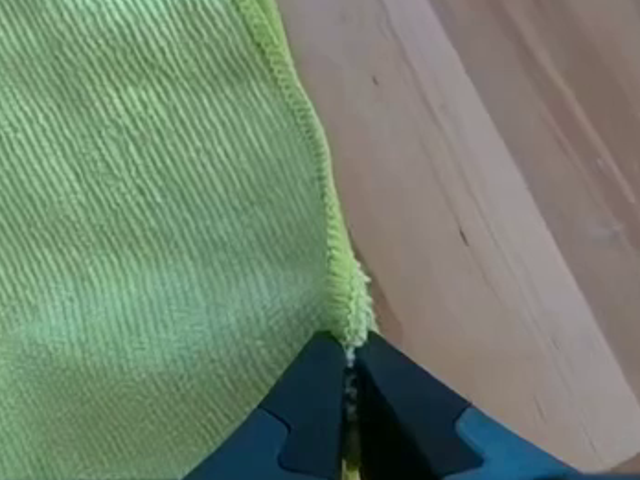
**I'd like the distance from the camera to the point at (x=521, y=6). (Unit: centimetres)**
15.0 cm

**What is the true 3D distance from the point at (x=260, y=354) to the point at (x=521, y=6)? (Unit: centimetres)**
10.6 cm

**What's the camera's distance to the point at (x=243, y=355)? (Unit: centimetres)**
13.6 cm

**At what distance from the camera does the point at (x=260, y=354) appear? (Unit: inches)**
5.4 in

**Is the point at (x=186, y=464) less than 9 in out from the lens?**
yes

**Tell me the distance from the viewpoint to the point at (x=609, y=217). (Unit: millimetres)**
151 mm

